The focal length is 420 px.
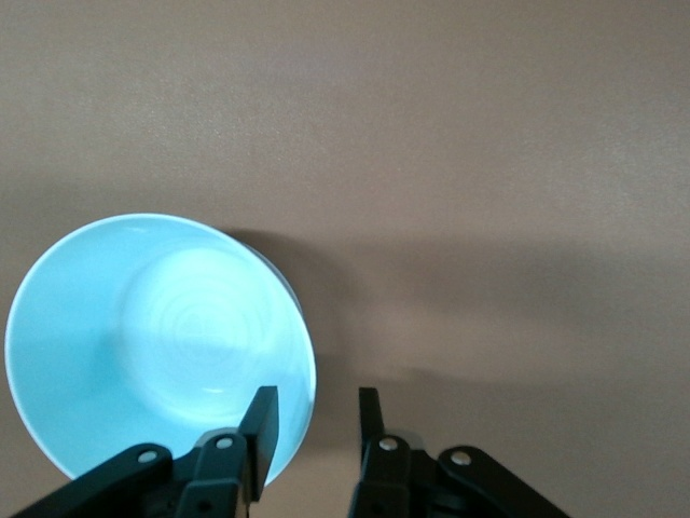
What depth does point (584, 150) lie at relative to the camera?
0.175m

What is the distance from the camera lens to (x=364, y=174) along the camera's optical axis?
0.182 metres

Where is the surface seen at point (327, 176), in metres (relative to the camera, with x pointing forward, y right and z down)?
(0.183, -0.009, -0.037)

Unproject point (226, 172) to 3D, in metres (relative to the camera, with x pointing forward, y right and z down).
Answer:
(0.185, -0.054, -0.039)

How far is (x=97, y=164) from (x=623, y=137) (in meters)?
0.230

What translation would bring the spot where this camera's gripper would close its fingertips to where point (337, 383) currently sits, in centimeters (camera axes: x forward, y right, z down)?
(3.4, 0.6, -0.2)

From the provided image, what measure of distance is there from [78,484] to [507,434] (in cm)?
17.3

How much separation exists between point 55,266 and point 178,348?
0.207ft

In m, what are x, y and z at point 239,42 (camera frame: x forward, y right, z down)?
(0.177, -0.046, -0.093)

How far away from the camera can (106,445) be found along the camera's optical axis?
6.95 inches

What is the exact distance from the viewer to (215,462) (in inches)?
4.29

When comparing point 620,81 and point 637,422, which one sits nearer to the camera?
point 620,81

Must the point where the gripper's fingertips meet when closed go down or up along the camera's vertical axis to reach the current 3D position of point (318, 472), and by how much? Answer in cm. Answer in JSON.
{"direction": "down", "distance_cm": 4.5}

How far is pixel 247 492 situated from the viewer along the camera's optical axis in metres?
0.119

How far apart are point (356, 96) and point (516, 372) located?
0.469 feet

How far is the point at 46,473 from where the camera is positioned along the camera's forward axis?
21.5 centimetres

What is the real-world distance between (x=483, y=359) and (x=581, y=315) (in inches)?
1.87

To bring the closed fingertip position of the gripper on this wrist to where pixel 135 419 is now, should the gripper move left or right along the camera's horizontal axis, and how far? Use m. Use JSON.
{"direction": "left", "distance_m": 0.086}

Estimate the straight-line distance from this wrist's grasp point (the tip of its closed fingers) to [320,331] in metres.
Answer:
0.040

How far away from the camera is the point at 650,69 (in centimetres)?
16.9

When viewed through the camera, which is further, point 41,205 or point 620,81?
point 41,205

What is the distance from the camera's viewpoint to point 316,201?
0.185m

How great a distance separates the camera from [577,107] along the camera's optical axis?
172 millimetres

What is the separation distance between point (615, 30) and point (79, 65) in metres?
0.227
